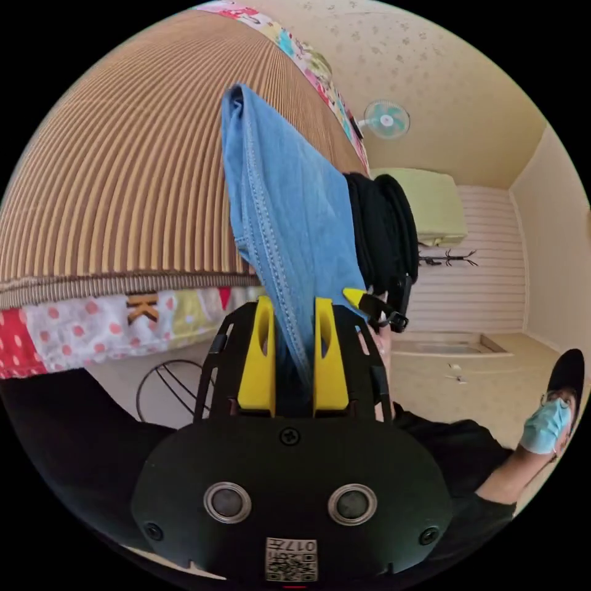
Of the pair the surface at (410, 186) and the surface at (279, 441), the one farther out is the surface at (410, 186).
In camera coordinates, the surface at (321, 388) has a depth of 0.07 m.
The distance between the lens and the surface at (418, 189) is 1.50 m.
